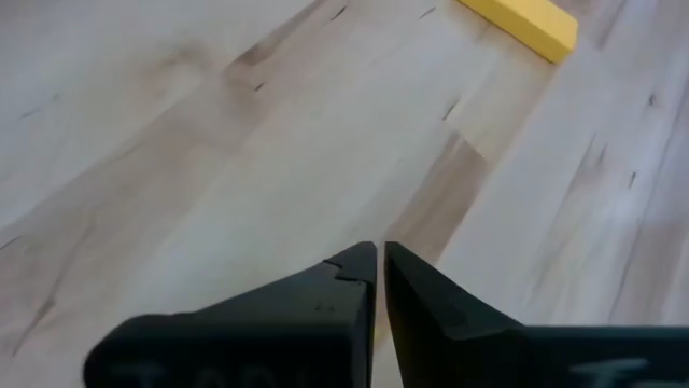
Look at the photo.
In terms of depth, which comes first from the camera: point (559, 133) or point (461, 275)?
That's point (461, 275).
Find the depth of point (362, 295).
It's about 7.0 centimeters away.
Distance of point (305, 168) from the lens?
It's about 15.4 centimeters away.
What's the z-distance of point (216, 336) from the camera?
Somewhere near 3.6 centimeters.
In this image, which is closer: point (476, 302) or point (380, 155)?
It looks like point (476, 302) is nearer.
